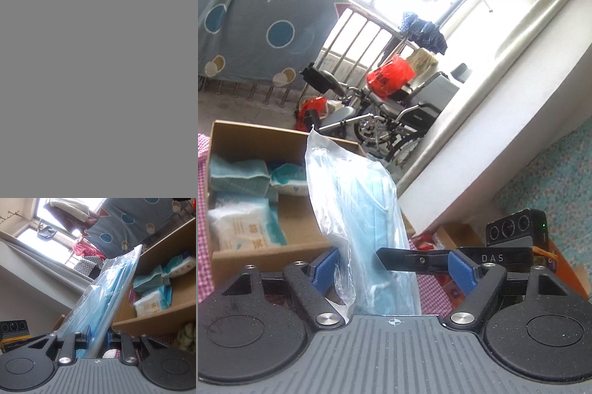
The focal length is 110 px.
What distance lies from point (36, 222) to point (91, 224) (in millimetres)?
1595

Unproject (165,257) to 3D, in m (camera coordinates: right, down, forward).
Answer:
(0.238, -0.140, 0.337)

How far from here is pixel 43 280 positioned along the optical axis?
116.3cm

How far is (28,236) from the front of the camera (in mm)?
1783

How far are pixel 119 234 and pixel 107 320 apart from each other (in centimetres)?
177.8

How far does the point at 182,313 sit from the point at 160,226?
1.62 metres

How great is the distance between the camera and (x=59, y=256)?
2.06 m

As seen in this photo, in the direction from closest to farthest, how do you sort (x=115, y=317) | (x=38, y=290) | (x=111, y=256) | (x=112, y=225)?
(x=115, y=317)
(x=38, y=290)
(x=112, y=225)
(x=111, y=256)

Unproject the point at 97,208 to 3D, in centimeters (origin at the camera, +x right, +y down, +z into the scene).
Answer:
(-0.4, -131.8, 131.4)

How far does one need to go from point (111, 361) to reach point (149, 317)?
0.552 ft

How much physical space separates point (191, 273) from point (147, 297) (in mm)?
177

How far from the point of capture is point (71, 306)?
4.023ft

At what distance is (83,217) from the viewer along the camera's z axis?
103.5 cm

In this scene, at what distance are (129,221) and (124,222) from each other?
0.09 metres

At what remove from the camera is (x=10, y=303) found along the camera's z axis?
1.24m

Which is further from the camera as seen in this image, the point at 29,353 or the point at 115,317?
the point at 115,317

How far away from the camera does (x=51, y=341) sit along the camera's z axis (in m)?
0.08

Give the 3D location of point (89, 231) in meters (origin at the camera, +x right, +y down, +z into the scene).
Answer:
(-0.141, -1.095, 1.692)

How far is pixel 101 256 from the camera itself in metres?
2.07

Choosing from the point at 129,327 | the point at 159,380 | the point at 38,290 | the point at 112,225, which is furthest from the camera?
the point at 112,225

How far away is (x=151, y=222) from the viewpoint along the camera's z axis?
119.0cm

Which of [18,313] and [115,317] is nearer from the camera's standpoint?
[115,317]

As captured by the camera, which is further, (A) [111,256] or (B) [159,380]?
(A) [111,256]
